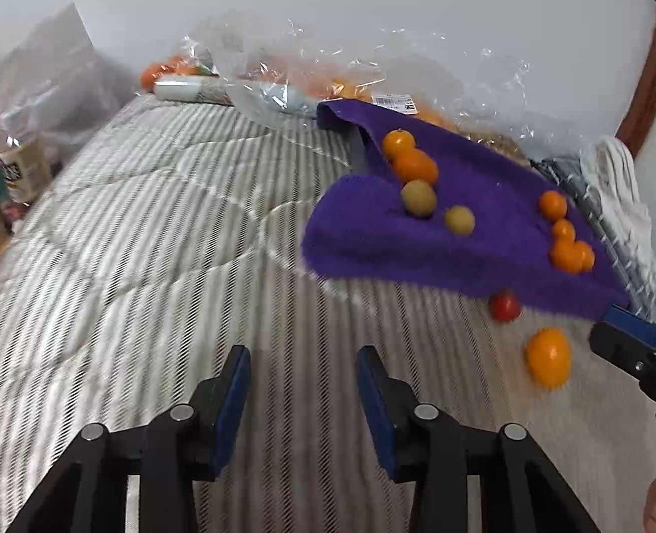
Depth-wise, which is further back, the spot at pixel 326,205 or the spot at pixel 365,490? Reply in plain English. Measured from the camera, the farther of the spot at pixel 326,205 and the spot at pixel 365,490 is the spot at pixel 326,205.
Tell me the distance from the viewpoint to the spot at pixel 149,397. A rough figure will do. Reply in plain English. From where the picture was taken, the spot at pixel 149,397 is about 10 cm away.
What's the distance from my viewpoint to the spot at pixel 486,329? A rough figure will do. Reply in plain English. From the lens, the spot at pixel 486,329 is about 18 cm away.
